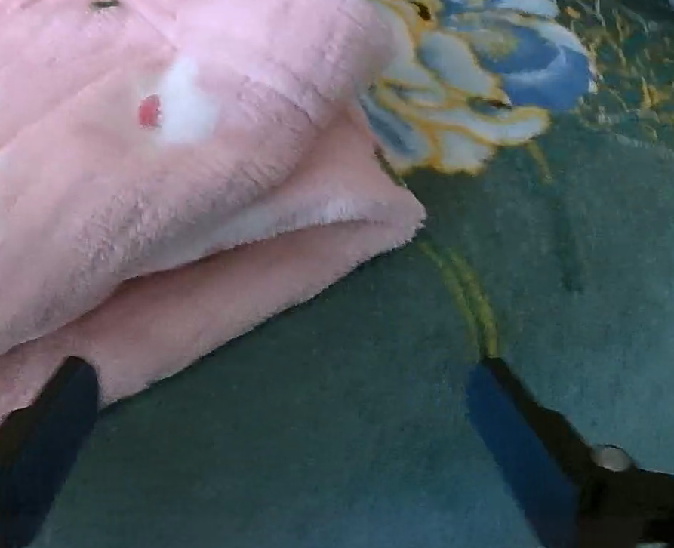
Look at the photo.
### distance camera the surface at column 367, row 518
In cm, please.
About 12.2cm

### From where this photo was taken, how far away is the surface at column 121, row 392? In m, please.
About 0.126m

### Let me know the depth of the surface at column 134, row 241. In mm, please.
About 92mm

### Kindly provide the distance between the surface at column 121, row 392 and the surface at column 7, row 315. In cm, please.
About 4.9cm

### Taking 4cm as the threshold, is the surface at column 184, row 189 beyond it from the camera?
Yep

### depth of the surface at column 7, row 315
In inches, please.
About 3.3in

